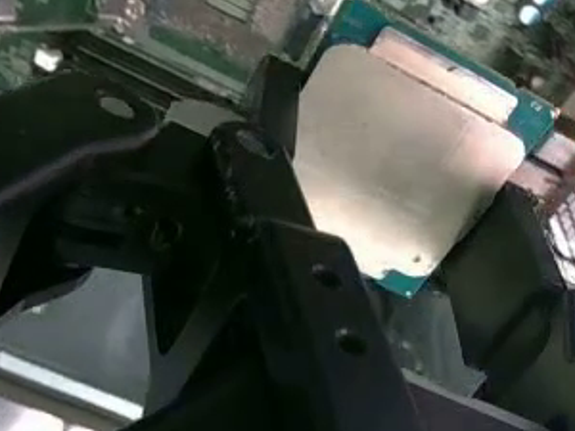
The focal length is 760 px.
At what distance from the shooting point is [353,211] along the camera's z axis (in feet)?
0.493

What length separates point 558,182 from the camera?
32.6 centimetres

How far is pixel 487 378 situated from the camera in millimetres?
126

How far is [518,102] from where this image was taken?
0.455 feet

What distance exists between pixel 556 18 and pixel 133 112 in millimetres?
257

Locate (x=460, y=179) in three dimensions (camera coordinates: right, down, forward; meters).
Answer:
(0.033, -0.007, 0.143)

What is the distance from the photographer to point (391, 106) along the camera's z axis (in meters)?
0.136

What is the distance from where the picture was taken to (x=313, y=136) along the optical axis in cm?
14.1

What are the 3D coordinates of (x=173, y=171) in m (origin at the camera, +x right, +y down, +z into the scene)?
(-0.016, -0.006, 0.109)

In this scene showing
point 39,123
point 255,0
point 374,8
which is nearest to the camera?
point 39,123

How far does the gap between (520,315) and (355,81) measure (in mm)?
50

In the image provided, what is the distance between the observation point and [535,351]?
4.60 inches

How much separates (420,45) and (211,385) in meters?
0.079

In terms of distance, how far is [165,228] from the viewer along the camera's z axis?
10.9 centimetres

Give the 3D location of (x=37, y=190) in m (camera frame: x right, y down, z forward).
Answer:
(-0.029, -0.003, 0.089)

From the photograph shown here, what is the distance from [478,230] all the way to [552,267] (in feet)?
0.073

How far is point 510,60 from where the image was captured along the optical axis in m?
0.326

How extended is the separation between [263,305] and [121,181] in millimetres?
30

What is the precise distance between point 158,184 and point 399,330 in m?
0.266

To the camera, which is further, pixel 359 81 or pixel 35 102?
pixel 359 81

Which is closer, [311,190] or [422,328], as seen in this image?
[311,190]

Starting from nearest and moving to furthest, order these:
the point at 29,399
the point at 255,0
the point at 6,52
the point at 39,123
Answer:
the point at 39,123
the point at 29,399
the point at 255,0
the point at 6,52
